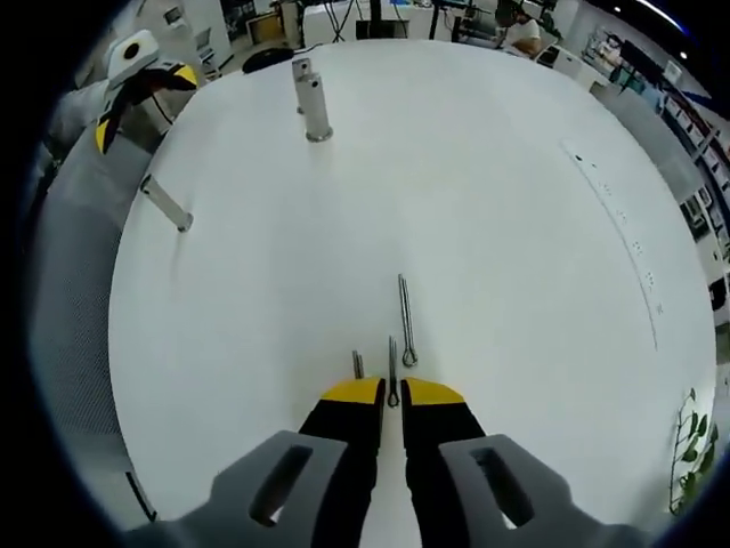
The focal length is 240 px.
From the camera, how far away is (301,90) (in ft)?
0.471

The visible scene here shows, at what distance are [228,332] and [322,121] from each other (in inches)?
7.17

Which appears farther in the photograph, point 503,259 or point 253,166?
point 253,166

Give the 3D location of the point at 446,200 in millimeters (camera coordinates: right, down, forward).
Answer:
(51, -57, 172)

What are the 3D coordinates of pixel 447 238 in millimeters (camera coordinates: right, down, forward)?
(47, -26, 159)

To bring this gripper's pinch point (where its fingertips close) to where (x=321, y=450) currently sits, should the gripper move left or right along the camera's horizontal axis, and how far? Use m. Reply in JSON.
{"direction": "left", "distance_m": 0.020}

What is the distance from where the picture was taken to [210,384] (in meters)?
0.119

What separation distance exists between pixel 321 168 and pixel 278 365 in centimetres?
15.3

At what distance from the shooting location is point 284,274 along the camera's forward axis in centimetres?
14.8

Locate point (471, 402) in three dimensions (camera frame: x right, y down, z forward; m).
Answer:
(0.054, 0.074, 0.121)

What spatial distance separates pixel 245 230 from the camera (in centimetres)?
16.0

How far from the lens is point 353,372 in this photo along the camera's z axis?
0.127 metres

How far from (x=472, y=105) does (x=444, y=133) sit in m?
0.096

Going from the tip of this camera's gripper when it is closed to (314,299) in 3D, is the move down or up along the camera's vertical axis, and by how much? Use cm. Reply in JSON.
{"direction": "up", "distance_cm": 4.8}

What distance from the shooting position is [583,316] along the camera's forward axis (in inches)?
5.49

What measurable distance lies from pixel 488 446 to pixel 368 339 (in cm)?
9.2

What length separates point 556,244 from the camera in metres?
0.161

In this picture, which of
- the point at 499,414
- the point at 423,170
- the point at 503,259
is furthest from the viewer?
the point at 423,170

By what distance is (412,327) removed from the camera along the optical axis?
0.138 m

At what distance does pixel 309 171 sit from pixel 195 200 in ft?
0.392

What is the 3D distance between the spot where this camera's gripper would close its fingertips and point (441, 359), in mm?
35

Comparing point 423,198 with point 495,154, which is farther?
point 495,154

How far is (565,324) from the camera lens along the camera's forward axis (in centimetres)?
13.7

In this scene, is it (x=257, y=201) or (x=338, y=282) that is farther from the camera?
(x=257, y=201)

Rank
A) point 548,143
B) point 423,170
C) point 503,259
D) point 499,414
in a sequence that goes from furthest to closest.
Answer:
point 548,143 > point 423,170 > point 503,259 > point 499,414

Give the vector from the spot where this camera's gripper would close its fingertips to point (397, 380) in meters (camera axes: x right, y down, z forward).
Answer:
(0.006, -0.004, 0.001)

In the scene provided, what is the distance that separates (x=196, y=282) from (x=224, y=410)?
0.311 feet
